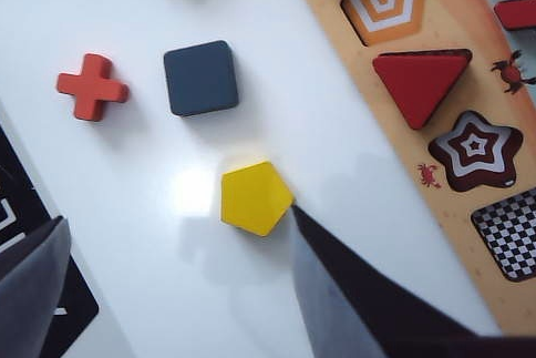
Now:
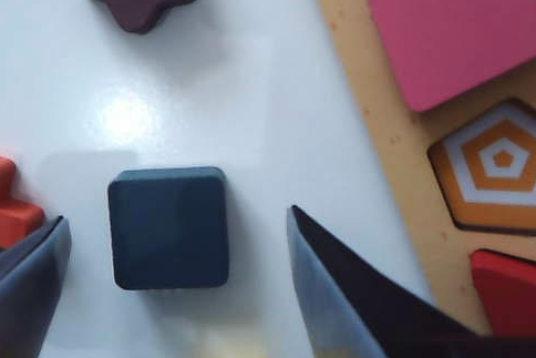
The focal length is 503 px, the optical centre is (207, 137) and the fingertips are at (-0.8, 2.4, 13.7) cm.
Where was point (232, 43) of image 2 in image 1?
out of view
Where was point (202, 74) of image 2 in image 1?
out of view
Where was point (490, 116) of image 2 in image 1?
out of view
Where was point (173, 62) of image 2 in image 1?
out of view
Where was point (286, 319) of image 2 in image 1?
[277, 133]
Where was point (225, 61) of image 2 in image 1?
out of view
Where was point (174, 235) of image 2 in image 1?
[203, 77]
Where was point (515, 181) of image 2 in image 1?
[392, 10]
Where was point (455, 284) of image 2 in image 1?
[372, 82]
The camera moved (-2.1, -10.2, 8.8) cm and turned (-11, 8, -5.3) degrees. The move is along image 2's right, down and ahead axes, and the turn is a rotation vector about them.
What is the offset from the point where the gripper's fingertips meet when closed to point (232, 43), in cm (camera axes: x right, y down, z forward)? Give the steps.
Same point in image 1: out of view, so can't triangulate
Depth ≈ 14.0 cm
Right of the camera = (x - centre x) · depth / focal length = (232 - 207) · 14.0 / 503 = 0.7 cm
Down from the camera = (y - centre y) · depth / focal length = (43 - 137) · 14.0 / 503 = -2.6 cm
From the fingertips = (right, down, depth) - fingertips = (0.7, -2.6, 14.0) - (-0.8, 2.4, 13.7) = (1.5, -5.0, 0.3) cm
Would closing now pinch that exact spot? no
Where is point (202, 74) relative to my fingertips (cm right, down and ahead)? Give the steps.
Same point in image 1: out of view, so can't triangulate
Depth ≈ 14.3 cm
Right of the camera = (x - centre x) · depth / focal length = (202 - 207) · 14.3 / 503 = -0.1 cm
Down from the camera = (y - centre y) · depth / focal length = (74 - 137) · 14.3 / 503 = -1.8 cm
From the fingertips = (right, down, depth) - fingertips = (-0.1, -1.8, 14.3) - (-0.8, 2.4, 13.7) = (0.7, -4.2, 0.6) cm
Would closing now pinch that exact spot? no
